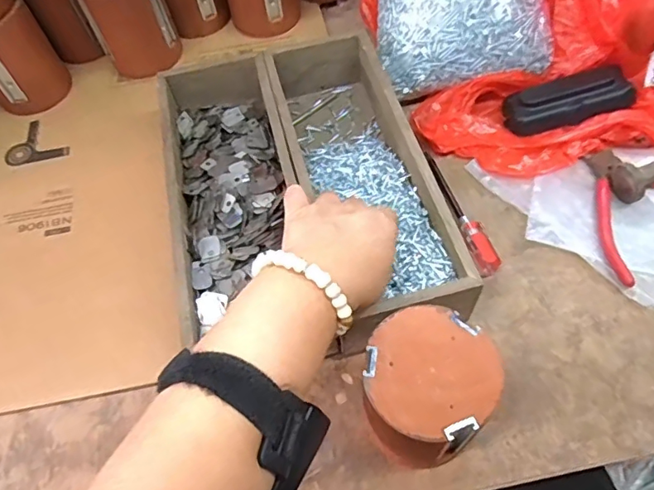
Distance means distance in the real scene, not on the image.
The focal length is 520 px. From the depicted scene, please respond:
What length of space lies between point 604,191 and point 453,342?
10.00 inches

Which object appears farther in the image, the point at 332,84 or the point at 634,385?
the point at 332,84

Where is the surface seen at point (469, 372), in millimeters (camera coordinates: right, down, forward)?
(81, 72, 295)

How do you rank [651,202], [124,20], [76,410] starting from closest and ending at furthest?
[76,410] < [651,202] < [124,20]

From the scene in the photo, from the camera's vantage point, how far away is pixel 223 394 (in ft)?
0.746

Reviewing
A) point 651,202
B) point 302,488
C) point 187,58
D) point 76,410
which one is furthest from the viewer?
point 187,58

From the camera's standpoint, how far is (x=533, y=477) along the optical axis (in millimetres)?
353

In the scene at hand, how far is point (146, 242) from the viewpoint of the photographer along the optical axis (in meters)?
0.454

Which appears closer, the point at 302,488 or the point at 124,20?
the point at 302,488

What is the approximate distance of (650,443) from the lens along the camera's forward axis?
0.361 m

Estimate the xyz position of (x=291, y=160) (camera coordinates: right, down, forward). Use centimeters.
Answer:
(-2.8, -6.7, 41.2)

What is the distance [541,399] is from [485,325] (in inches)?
2.59

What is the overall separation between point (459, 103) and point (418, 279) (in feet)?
0.726

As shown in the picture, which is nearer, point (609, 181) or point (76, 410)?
point (76, 410)

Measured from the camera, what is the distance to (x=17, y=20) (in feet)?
1.562

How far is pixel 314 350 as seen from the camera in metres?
0.257

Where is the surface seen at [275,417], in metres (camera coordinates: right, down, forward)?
(-0.024, 0.078, 0.237)

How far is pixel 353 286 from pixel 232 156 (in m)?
0.211

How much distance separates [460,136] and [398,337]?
0.862ft

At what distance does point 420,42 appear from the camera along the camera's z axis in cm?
48.4

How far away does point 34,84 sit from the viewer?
51.7 centimetres

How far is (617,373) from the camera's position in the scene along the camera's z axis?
1.266ft

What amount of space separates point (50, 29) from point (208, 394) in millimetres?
482
